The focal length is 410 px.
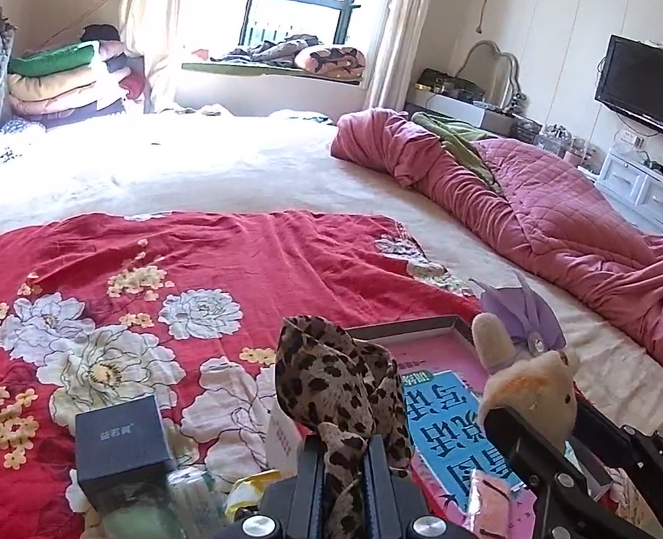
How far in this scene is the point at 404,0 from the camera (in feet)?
8.587

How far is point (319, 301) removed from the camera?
554mm

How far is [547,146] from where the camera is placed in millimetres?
2401

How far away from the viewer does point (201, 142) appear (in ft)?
4.130

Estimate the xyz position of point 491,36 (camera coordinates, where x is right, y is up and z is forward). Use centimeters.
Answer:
(129.4, 204.1, 285.3)

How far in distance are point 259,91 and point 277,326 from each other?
2.768 meters

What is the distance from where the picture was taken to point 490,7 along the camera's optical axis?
279.5cm

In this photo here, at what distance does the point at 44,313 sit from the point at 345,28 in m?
3.838

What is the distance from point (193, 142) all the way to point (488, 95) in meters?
2.990

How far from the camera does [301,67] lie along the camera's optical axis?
9.589 feet

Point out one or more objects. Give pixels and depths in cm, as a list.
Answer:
- dark blue box (121,448): 24.3 cm
- red floral quilt (18,461): 25.5 cm
- pink comforter (563,230): 82.0 cm
- leopard-print cloth (341,388): 11.5 cm

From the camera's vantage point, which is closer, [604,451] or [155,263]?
[604,451]

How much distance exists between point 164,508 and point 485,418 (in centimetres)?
21.9

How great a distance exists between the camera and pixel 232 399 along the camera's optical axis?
373mm

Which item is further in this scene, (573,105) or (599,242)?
(573,105)

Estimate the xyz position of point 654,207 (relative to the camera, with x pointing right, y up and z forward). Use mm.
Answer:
(1616, 402, 1584)

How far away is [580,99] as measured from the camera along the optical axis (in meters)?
2.225

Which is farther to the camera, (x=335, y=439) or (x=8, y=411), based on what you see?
(x=8, y=411)
